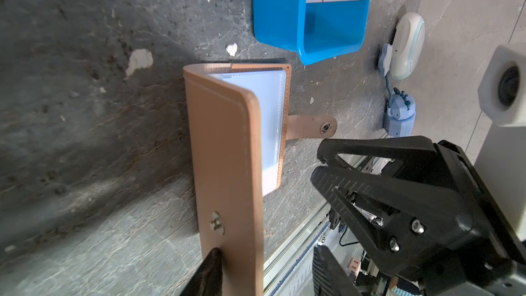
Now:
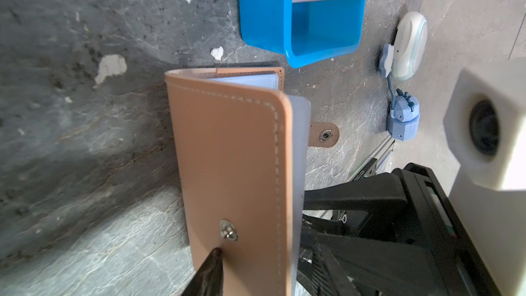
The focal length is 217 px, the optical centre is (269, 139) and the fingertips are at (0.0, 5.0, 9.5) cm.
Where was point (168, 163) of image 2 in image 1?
[185, 151]
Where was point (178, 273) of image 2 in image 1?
[191, 256]
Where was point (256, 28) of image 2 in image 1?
[269, 26]
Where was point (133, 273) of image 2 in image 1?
[151, 255]
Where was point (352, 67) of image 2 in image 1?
[353, 65]
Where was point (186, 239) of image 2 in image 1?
[197, 226]
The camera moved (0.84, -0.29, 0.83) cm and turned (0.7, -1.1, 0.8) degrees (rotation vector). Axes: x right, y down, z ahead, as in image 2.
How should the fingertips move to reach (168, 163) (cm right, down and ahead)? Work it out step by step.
Match in image 1: (185, 151)
Lens distortion: small
Corrected for the turn = (185, 151) rotated by (-0.7, 1.1, -0.8) degrees = (190, 155)
Disparity in x = 190 - 168 = 22 px
Pixels from centre = 190 - 269 = -79 px
Depth = (focal length * move right - pixels from centre * move ahead) / disparity = (217 * 0.84 - (-79) * 0.83) / 22 = (182.28 - (-65.57)) / 22 = 247.85 / 22 = 11.3 cm
Right of the camera = (x - centre x) * depth / focal length = (168 - 269) * 11.3 / 217 = -5.3 cm
Down from the camera = (y - centre y) * depth / focal length = (163 - 139) * 11.3 / 217 = 1.2 cm
From the fingertips = (right, down, depth) - fingertips = (-5.3, 1.2, 11.3) - (0.0, 5.0, 9.5) = (-5.3, -3.8, 1.8) cm
Between the fingers? no
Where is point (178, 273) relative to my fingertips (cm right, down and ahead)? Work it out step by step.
Match in image 1: (191, 256)
Lens distortion: small
Corrected for the turn = (191, 256) rotated by (-0.7, 1.1, -0.8) degrees = (197, 260)
Disparity in x = 197 - 178 = 19 px
Pixels from centre = 197 - 269 = -72 px
Depth = (focal length * move right - pixels from centre * move ahead) / disparity = (217 * 0.84 - (-72) * 0.83) / 19 = (182.28 - (-59.76)) / 19 = 242.04 / 19 = 12.7 cm
Right of the camera ~ -5.3 cm
Down from the camera ~ 7.4 cm
From the fingertips = (right, down, depth) - fingertips = (-5.3, 7.4, 12.7) - (0.0, 5.0, 9.5) = (-5.3, 2.4, 3.2) cm
Between the fingers? no
